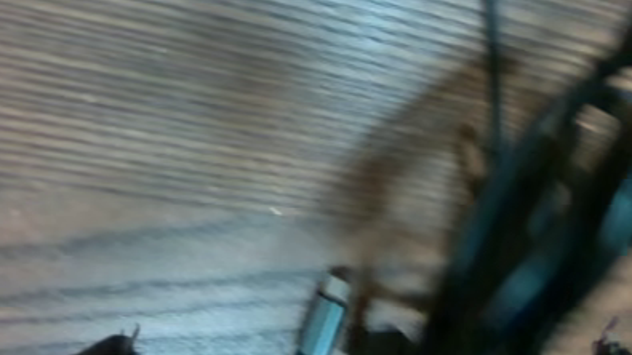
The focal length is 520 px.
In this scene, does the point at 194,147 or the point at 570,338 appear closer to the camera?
the point at 194,147

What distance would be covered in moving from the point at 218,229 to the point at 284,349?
0.158 feet

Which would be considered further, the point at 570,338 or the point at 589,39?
the point at 570,338

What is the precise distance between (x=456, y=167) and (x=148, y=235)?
102 mm

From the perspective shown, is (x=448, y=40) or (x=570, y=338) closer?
(x=448, y=40)

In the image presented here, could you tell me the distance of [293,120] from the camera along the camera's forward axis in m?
0.164

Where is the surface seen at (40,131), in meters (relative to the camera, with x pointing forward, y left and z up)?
(0.160, 0.079, 0.013)

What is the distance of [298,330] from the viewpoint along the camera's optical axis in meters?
0.179

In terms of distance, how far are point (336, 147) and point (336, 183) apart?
0.012 metres

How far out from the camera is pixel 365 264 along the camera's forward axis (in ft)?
0.577

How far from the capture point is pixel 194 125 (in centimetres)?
16.2

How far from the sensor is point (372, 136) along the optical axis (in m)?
0.167

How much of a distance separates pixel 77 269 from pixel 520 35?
0.521ft

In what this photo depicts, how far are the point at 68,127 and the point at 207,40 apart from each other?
48 mm

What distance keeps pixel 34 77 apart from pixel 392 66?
104mm

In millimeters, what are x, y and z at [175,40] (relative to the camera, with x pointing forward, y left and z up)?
(157, 40, 40)

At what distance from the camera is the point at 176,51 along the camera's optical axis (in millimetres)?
158

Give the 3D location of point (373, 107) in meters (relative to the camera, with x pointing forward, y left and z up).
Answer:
(0.165, -0.019, 0.022)

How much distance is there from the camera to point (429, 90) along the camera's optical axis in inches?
6.50

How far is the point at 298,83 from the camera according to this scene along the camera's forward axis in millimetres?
162

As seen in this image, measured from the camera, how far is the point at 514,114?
6.65 inches
